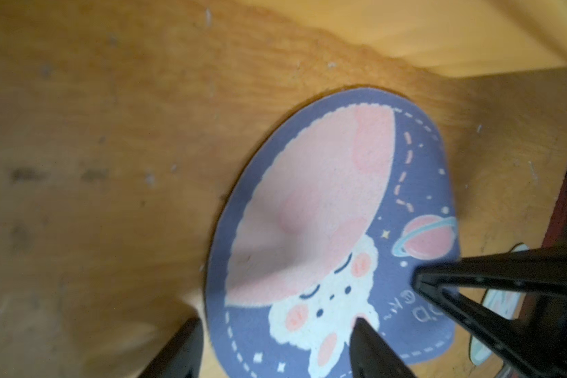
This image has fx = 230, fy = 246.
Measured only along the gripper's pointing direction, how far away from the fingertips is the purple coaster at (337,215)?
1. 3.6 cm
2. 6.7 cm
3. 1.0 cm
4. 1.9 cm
1
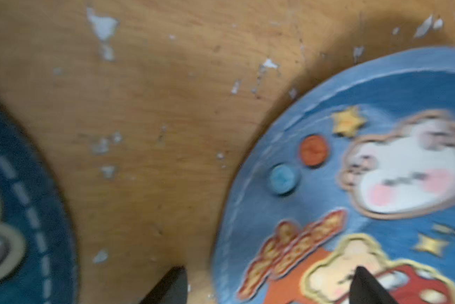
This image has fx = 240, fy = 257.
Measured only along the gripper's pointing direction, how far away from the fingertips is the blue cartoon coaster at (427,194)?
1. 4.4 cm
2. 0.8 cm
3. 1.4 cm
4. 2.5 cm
4
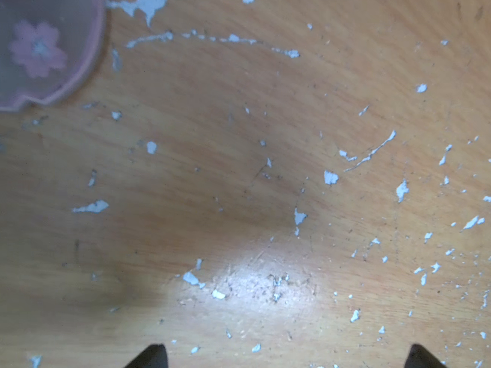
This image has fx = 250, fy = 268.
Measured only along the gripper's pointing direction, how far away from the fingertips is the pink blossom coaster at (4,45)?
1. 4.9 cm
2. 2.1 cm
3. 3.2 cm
3
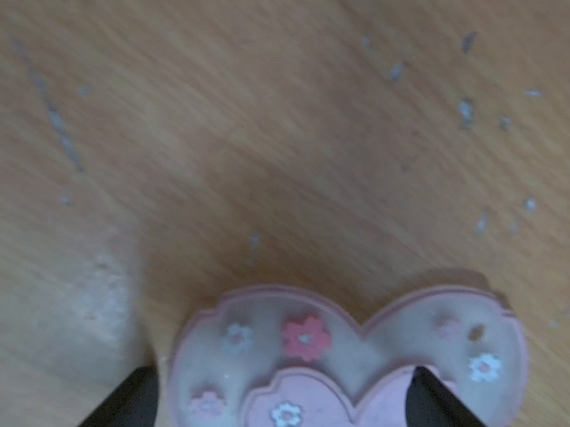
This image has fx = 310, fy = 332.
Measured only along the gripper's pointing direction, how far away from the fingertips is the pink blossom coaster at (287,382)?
0.7 cm.
